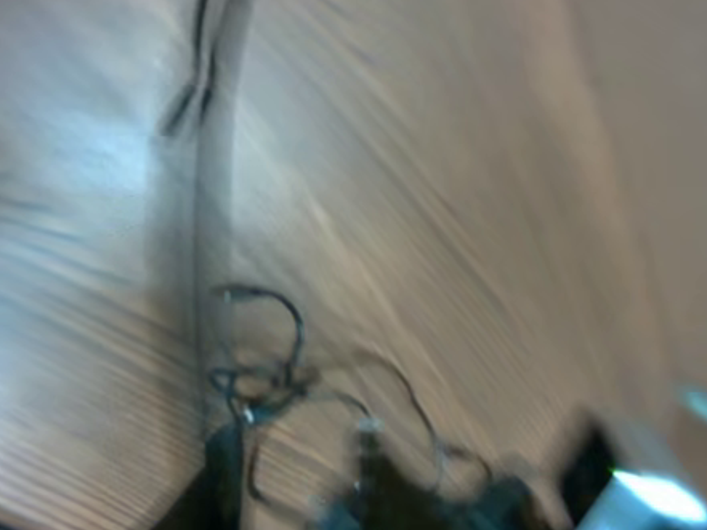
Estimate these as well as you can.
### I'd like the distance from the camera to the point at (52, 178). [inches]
13.5 in

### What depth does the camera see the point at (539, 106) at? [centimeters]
60.4 cm

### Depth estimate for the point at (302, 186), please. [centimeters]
45.8 cm

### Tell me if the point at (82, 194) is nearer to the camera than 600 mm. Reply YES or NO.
YES

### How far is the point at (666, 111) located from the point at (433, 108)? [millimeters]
296 mm

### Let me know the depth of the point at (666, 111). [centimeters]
62.2 cm

